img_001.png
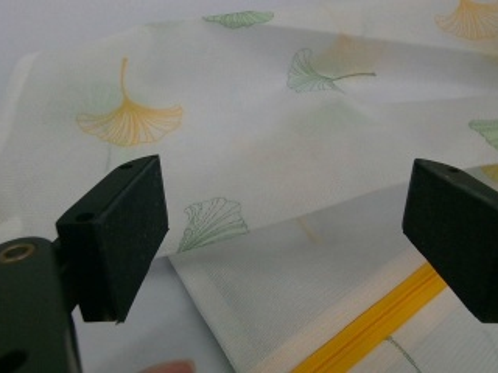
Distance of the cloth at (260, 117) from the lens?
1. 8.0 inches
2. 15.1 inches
1
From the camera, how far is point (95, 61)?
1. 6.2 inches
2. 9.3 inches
2
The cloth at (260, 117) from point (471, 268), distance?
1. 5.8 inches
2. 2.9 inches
1
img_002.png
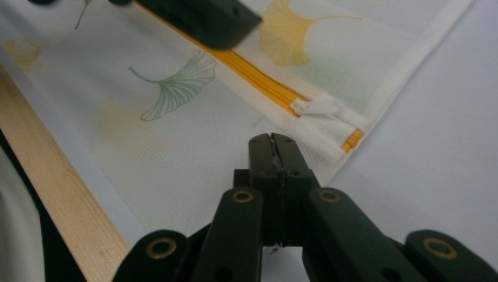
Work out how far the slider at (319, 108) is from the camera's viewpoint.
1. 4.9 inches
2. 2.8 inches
1
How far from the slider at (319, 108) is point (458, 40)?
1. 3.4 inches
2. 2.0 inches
1
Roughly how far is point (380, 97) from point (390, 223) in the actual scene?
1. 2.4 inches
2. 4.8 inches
1
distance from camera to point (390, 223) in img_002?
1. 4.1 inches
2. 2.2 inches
1
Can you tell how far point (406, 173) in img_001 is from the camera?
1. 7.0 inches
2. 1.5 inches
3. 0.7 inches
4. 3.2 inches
1
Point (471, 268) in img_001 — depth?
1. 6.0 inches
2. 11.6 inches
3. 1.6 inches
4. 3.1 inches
4
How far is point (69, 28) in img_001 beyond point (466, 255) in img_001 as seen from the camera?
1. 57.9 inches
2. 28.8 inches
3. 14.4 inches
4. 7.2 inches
4
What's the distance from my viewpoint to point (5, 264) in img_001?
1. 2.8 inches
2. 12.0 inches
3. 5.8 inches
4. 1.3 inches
1
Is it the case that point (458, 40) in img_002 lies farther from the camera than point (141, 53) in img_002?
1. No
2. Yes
1
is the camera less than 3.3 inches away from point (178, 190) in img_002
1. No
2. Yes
1
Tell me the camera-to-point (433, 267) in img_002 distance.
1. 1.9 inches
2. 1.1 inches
1
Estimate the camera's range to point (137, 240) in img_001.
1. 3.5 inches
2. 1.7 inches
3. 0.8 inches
1
